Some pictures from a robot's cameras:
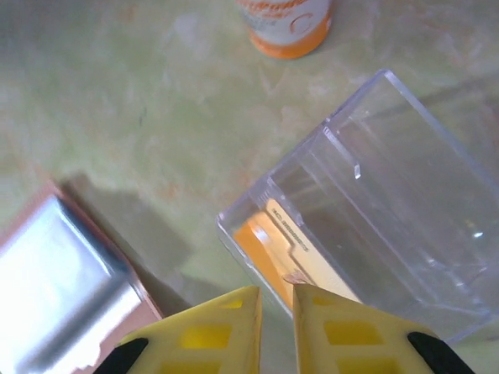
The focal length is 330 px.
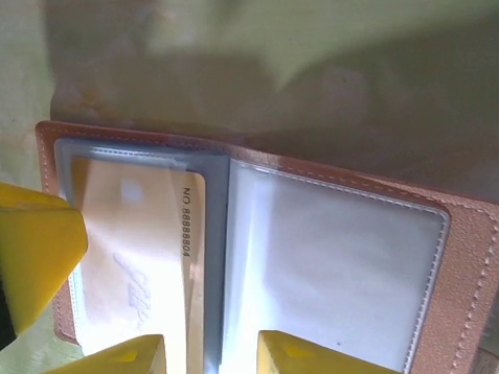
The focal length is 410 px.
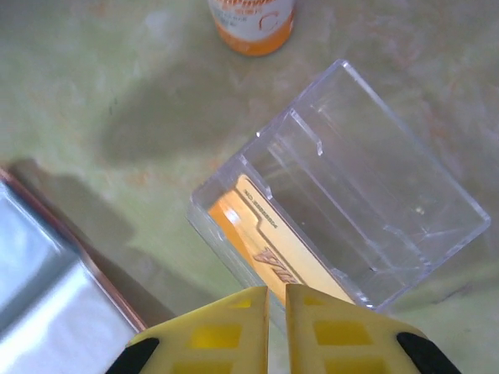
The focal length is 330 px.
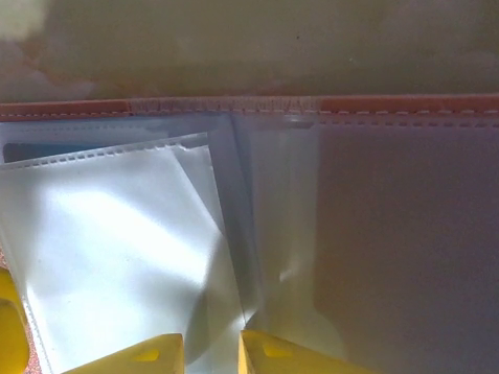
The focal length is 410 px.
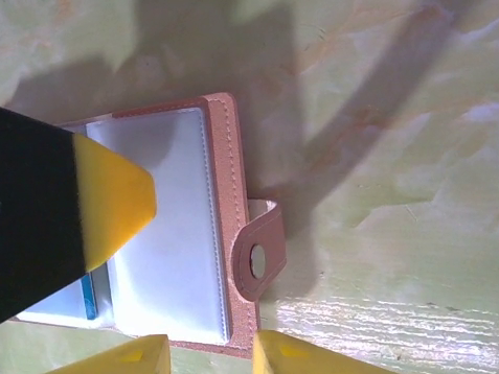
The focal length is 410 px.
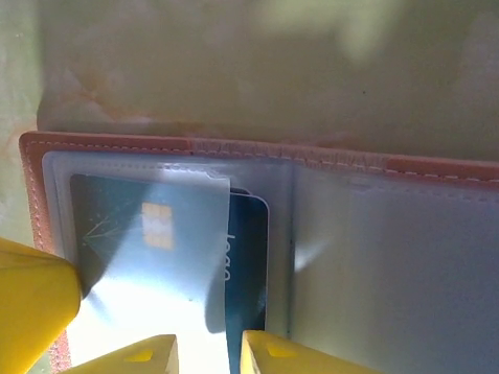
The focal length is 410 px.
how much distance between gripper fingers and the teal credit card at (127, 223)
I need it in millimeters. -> ~38 mm
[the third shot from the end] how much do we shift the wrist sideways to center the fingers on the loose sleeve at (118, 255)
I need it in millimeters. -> 23 mm to the left
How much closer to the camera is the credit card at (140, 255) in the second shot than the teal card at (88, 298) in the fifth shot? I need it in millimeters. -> 43 mm
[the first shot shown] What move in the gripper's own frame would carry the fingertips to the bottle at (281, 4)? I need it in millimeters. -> 3 mm to the right, 79 mm up and 87 mm forward
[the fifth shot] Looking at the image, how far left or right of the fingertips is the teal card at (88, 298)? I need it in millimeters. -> 56 mm to the left
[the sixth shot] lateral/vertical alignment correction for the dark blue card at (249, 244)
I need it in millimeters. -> 9 mm to the right and 23 mm up
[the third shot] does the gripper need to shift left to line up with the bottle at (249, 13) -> yes
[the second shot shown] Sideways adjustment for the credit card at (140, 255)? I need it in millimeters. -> 25 mm to the left
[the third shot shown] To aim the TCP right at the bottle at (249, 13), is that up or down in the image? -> up
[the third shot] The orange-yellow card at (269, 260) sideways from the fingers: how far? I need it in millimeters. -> 3 mm to the left
